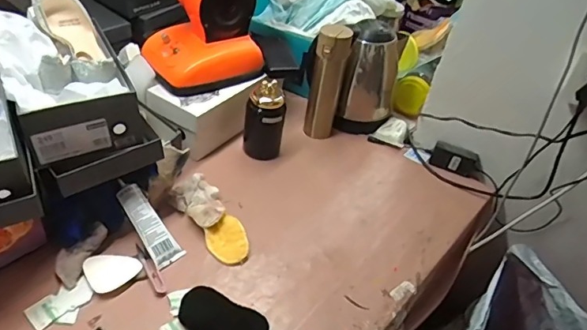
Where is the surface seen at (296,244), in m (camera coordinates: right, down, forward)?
(0.003, 0.138, 0.819)

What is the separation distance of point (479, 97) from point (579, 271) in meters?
0.40

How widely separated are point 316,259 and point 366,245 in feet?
0.30

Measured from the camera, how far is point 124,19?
1.16 meters

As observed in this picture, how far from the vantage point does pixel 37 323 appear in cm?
61.7

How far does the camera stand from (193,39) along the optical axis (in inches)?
35.72

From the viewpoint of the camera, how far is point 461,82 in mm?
917

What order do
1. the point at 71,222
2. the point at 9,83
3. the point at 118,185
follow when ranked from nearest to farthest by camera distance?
the point at 9,83 → the point at 71,222 → the point at 118,185

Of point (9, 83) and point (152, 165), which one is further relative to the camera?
point (152, 165)

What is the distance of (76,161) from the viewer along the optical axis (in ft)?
2.14

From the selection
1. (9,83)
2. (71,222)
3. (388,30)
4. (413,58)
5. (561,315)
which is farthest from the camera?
(413,58)

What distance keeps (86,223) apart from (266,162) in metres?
0.38

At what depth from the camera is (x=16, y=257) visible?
67.4 cm

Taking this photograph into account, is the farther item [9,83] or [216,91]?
[216,91]

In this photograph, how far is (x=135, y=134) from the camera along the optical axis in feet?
2.23

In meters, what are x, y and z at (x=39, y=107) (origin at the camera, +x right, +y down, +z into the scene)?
(-0.335, -0.075, 0.593)

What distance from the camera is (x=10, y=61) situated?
2.001 feet

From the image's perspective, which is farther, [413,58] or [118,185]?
[413,58]

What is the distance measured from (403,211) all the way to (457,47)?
31.9 cm

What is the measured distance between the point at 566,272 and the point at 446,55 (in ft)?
1.61

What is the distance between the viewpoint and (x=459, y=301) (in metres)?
0.99

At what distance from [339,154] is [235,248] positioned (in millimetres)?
347

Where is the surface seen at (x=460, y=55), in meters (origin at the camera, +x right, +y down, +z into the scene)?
(0.304, -0.201, 0.900)
